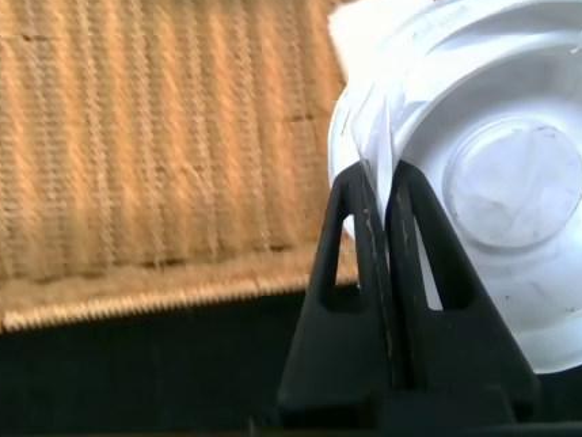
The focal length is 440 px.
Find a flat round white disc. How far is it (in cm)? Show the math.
Location: (552, 186)
Edge pixels: (514, 120), (514, 246)
Size in pixels = 246 - 120 = 126 px
Actual size ≈ 4.0 cm
Distance = focal length × actual size / size in pixels = 440 × 4.0 / 126 = 14.0 cm
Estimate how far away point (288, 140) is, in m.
0.257
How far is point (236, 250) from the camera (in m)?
0.253
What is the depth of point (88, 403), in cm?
25.1
